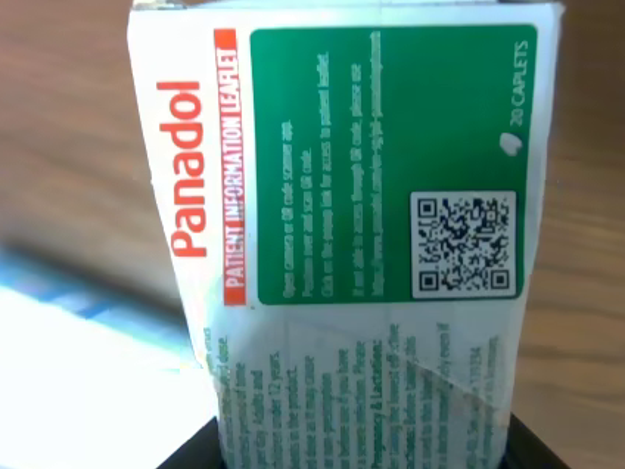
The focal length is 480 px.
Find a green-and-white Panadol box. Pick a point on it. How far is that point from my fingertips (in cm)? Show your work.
Where the fingertips would meet: at (363, 430), depth ≈ 9.5 cm
Green-and-white Panadol box: at (347, 106), depth ≈ 6.0 cm
Ahead = object depth - fingertip depth = 6.0 - 9.5 = -3.5 cm
Right of the fingertips ≈ -0.2 cm
Down from the fingertips ≈ -5.3 cm
Distance = √(ahead² + right² + down²) = √((-3.5)² + (-0.2)² + (-5.3)²) = 6.4 cm
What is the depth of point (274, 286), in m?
0.07
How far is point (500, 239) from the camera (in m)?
0.06
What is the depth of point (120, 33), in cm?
23.5
